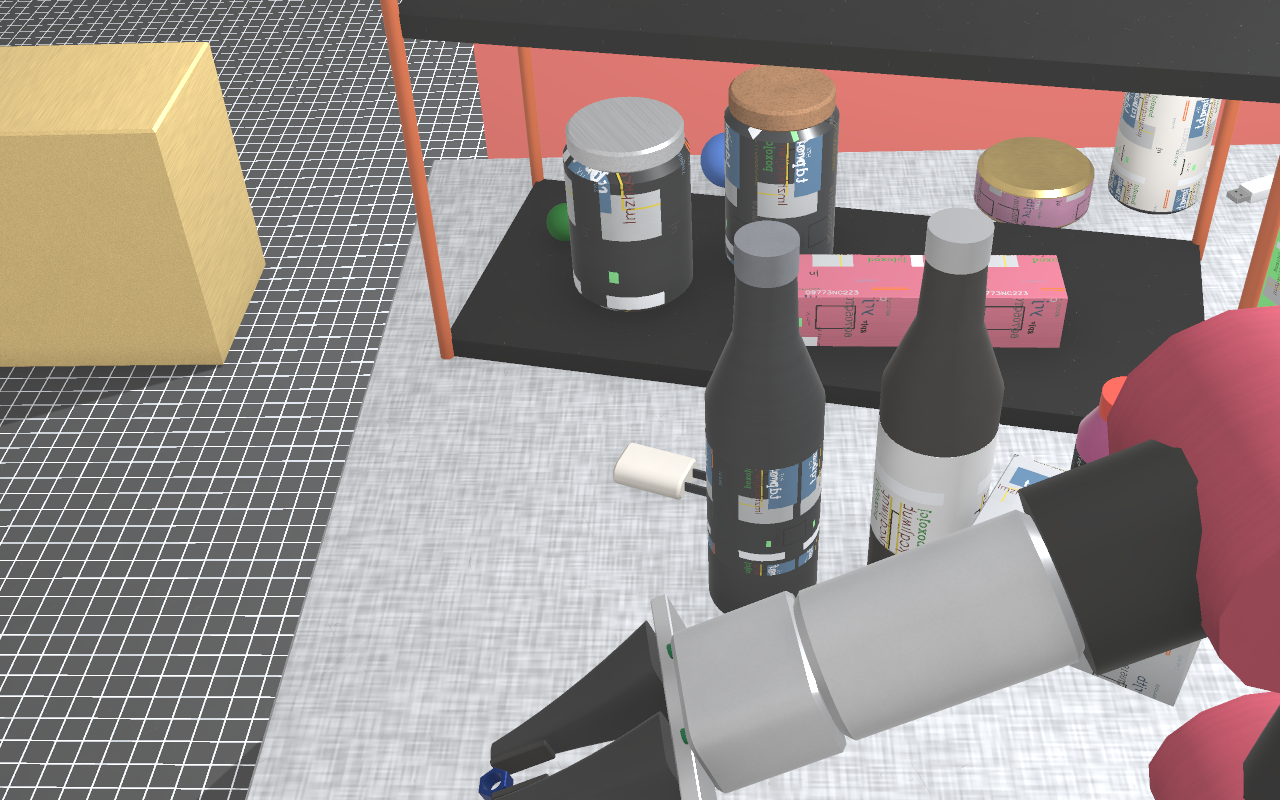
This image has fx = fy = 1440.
**Question:** Looking at this photo, is the plug at (1251, 190) or the jar at (782, 154) farther from where the picture was taken?
**Answer:** plug

**Question:** Looking at this photo, is the bottle at (939, 397) or the spot at (1118, 141) farther from where the picture was taken?
**Answer:** spot at (1118, 141)

**Question:** Looking at this photo, is the spot at (536, 309) or the spot at (90, 51) farther from where the picture was taken?
**Answer:** spot at (90, 51)

**Question:** Looking at this photo, is the spot at (1068, 409) or the spot at (501, 260) farther from where the picture was taken?
**Answer:** spot at (501, 260)

**Question:** Looking at this photo, is the spot at (539, 146) or the spot at (1253, 697) farther from where the picture was taken?
**Answer:** spot at (539, 146)

**Question:** What's the spatial distance between the bottle at (939, 397) and the plug at (1251, 190)? Give it in centimeters.
**Answer:** 51.7

